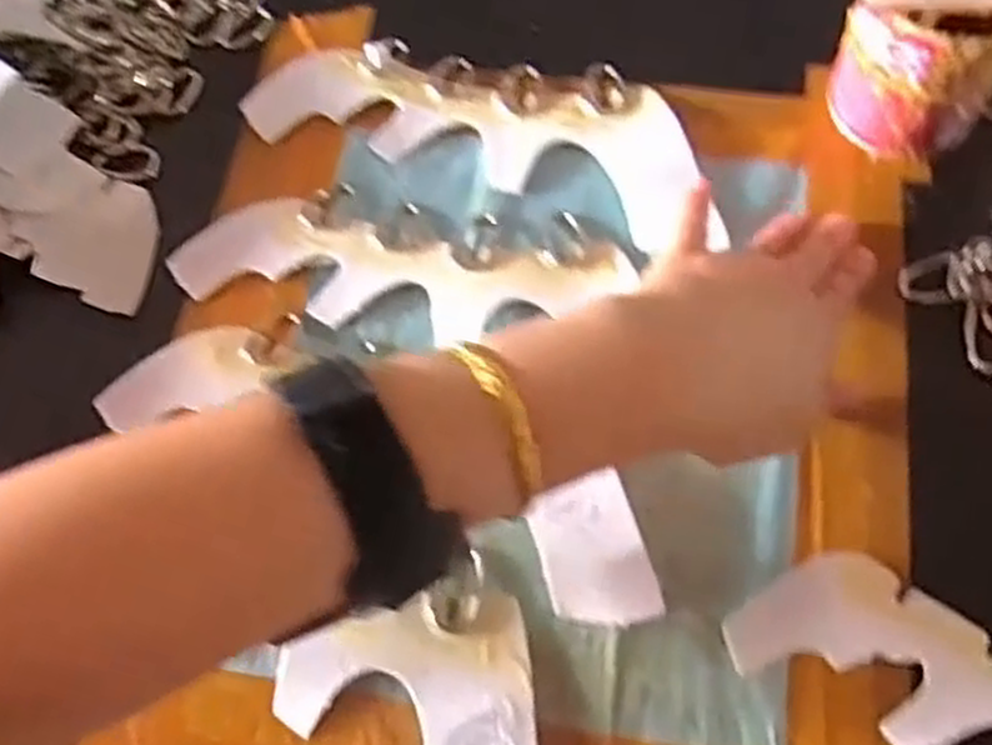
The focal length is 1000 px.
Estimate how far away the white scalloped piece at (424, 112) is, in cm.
45.7
